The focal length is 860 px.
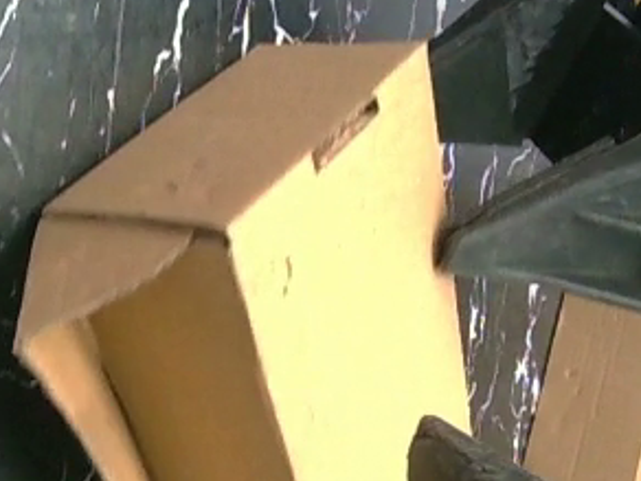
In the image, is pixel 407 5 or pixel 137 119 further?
pixel 407 5

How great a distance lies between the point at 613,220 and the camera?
0.241 m

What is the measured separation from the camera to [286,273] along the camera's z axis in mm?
174

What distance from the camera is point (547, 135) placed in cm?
31.0

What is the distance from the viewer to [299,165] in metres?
0.175

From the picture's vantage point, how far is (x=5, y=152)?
174 millimetres

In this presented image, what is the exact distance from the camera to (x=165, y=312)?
0.576ft

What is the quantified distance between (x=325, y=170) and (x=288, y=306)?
30 millimetres

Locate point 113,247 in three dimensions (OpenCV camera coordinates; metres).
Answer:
(-0.040, 0.001, 0.163)

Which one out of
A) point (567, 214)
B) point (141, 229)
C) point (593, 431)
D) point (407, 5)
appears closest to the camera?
point (141, 229)

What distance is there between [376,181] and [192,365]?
61 millimetres

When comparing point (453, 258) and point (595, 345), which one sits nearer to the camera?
point (453, 258)

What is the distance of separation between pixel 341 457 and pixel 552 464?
34.6 cm

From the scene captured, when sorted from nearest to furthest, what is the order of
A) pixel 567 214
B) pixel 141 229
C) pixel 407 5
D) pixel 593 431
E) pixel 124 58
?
pixel 141 229 < pixel 124 58 < pixel 567 214 < pixel 407 5 < pixel 593 431

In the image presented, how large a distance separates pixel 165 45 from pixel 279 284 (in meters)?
0.077

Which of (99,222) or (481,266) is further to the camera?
(481,266)

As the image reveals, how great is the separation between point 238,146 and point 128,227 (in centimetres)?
3.3

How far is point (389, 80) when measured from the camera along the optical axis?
20.5 centimetres

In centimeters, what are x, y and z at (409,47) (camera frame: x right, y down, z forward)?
(2.0, -4.6, 21.6)

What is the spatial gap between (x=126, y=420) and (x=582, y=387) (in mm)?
382

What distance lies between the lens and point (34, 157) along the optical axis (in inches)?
7.11

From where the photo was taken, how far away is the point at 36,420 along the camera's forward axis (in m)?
0.186

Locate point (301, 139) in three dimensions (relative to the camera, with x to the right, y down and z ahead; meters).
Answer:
(-0.004, -0.021, 0.184)
